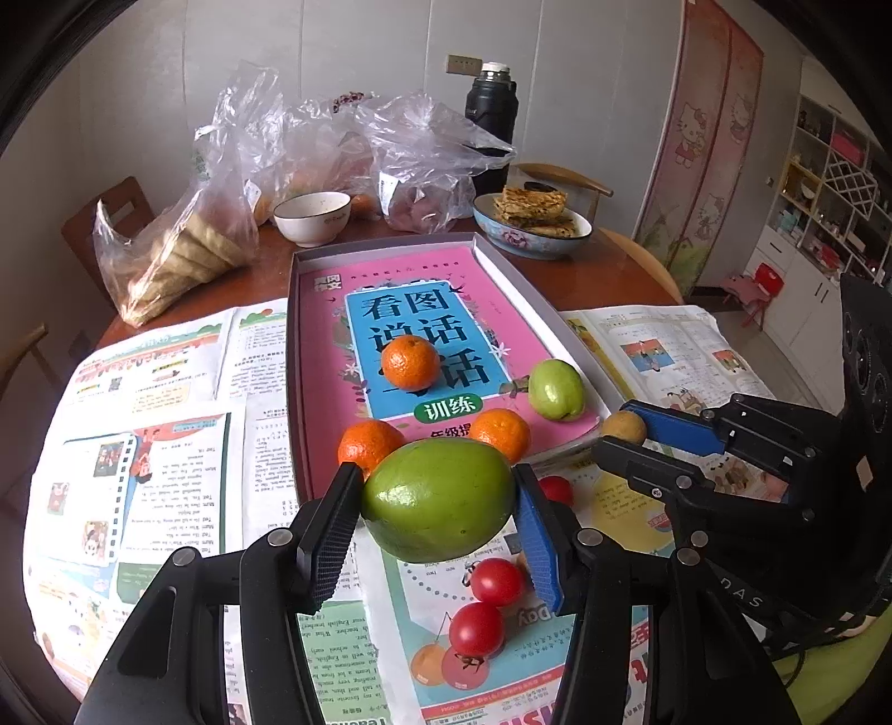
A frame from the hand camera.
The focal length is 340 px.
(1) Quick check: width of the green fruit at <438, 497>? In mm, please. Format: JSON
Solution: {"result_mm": 51}
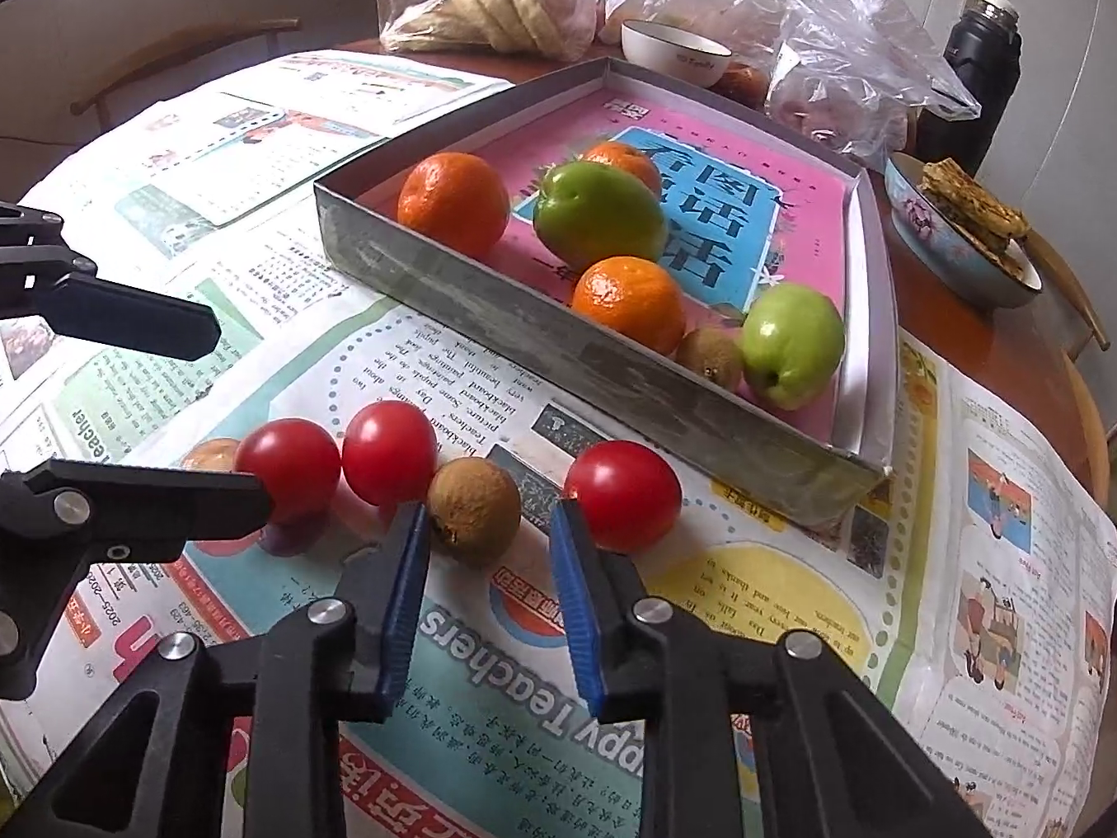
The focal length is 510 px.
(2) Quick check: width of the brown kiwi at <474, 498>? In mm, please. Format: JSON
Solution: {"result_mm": 25}
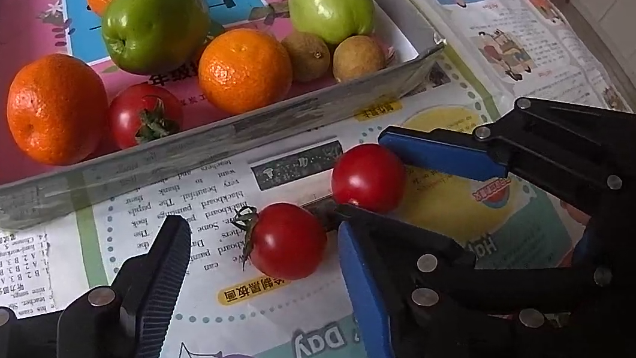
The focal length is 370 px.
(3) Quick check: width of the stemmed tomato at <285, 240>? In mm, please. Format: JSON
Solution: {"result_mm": 30}
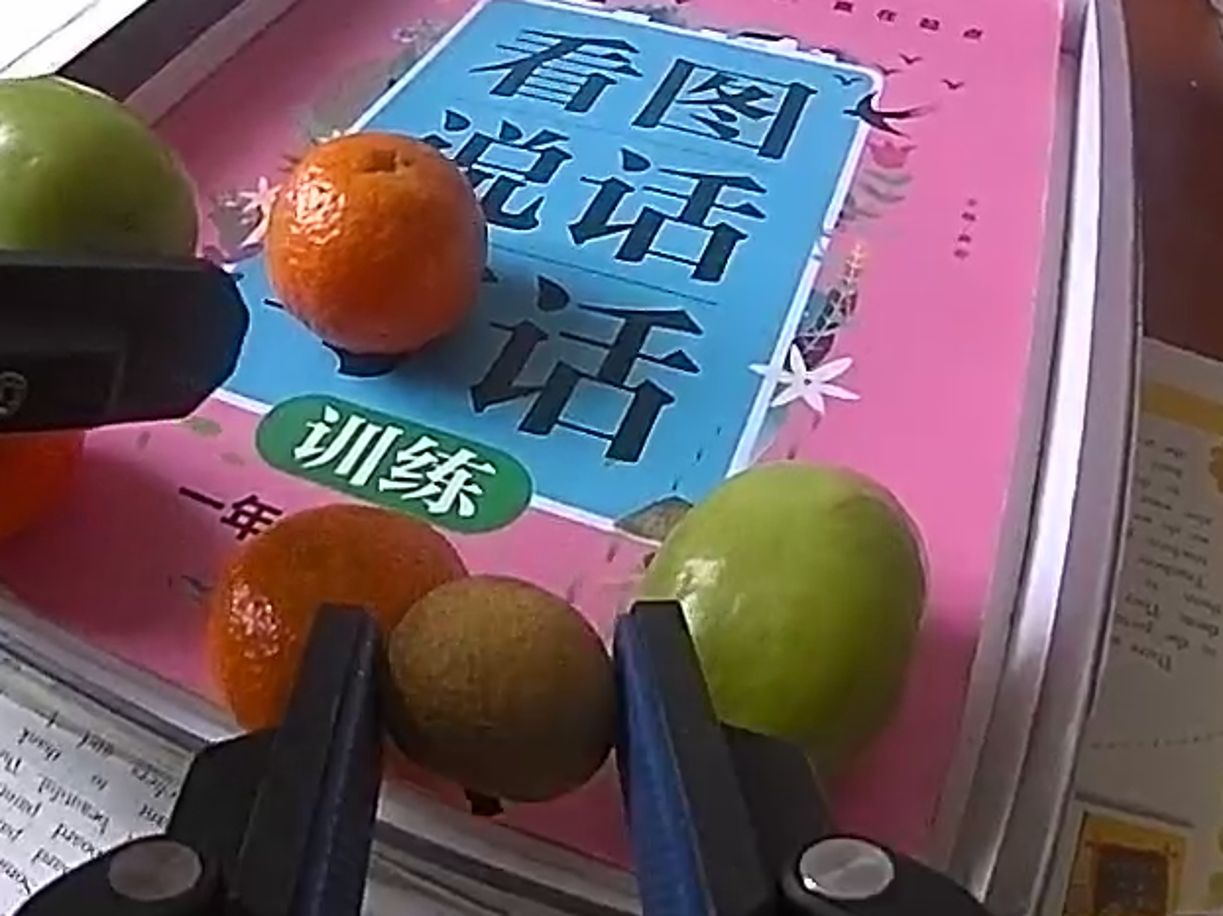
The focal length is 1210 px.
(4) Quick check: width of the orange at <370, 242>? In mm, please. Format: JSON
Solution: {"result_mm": 43}
